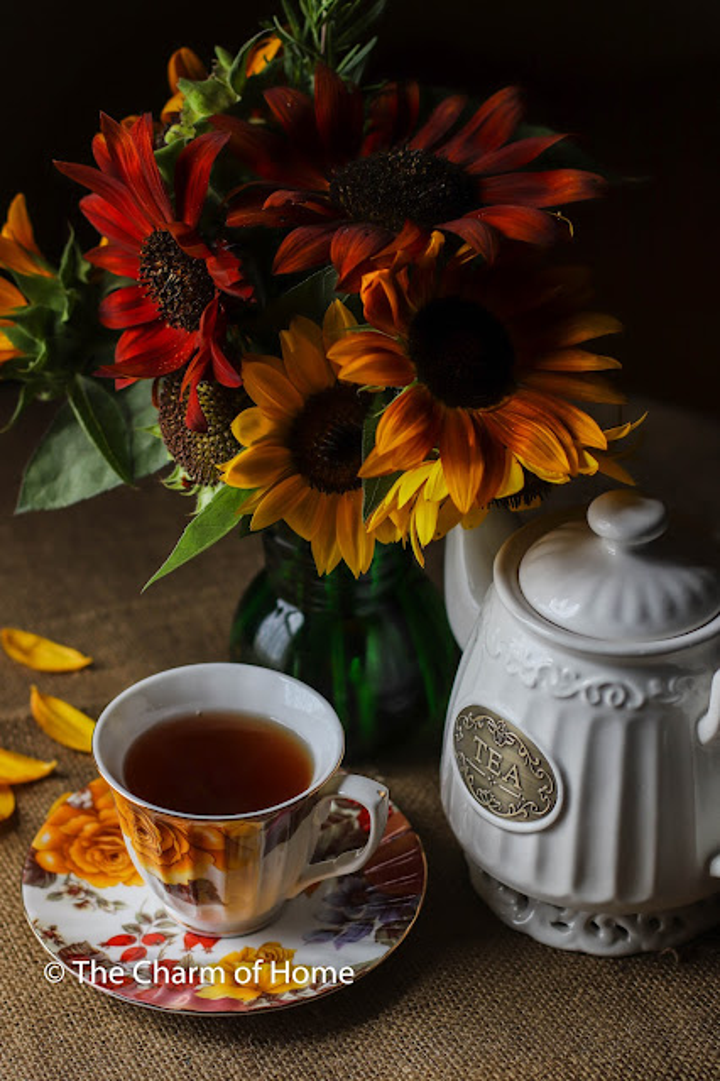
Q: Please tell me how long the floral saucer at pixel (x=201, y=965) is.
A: 152 mm.
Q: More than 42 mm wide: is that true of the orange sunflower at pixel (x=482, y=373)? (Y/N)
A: Y.
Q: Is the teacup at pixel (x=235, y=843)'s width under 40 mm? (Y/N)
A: N.
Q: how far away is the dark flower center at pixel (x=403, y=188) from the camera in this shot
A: 707 mm.
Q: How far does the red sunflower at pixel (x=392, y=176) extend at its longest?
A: 135 mm.
